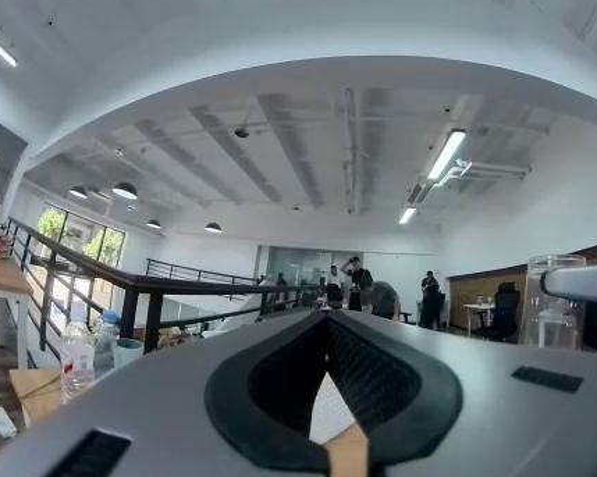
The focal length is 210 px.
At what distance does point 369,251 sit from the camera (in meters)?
5.988

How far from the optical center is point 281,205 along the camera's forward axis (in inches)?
267.36

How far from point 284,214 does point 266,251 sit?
1310 mm

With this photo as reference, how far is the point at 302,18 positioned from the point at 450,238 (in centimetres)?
595.8

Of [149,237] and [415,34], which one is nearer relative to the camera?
[415,34]

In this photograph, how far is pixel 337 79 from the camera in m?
0.919

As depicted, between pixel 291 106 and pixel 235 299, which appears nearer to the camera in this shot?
pixel 291 106

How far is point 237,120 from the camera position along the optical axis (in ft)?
11.016

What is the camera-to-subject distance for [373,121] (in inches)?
106.84

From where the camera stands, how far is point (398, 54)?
0.702 metres

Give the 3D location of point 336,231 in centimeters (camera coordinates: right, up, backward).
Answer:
(113.7, 20.3, -633.9)

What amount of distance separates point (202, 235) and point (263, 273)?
8.270 feet

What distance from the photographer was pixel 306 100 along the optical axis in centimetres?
266.6

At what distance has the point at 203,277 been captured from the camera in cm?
680.9

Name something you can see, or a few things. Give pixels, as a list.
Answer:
- held cup (553,303)

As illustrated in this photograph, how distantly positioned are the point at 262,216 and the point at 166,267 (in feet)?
12.918

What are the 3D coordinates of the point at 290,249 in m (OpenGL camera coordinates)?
(-0.268, -0.355, -6.716)

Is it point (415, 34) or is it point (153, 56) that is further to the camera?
point (153, 56)
